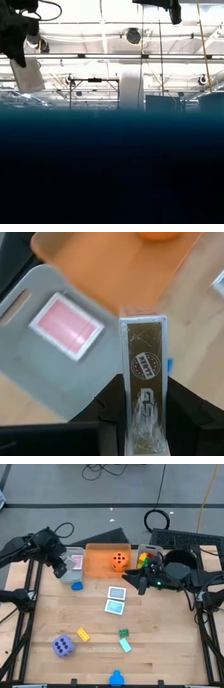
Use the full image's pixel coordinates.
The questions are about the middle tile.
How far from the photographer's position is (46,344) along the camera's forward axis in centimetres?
30.3

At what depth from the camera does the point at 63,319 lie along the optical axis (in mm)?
298

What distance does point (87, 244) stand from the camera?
1.109 ft

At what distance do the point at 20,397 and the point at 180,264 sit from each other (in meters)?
0.333

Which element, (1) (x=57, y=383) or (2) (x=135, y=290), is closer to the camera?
(1) (x=57, y=383)

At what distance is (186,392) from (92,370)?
234mm

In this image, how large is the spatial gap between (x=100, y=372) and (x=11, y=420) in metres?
0.149

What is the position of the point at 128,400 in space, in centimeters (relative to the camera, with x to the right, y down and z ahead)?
(0.7, 2.3, 8.2)

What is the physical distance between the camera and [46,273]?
266 mm

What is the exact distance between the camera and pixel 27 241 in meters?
0.337

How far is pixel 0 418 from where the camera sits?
0.304m

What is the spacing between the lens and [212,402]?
0.990 ft

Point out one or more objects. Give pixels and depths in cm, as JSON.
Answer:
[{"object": "pink card", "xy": [67, 325], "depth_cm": 29.8}, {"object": "square picture card", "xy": [144, 350], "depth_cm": 8.0}]

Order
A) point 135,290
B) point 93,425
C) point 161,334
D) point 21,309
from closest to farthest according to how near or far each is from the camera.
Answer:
point 93,425 < point 161,334 < point 21,309 < point 135,290

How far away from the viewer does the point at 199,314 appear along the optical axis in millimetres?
322

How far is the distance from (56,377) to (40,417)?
6.4cm

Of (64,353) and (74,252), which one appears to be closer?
(64,353)

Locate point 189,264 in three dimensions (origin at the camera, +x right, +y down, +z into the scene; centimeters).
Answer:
(13.2, -13.6, 33.6)
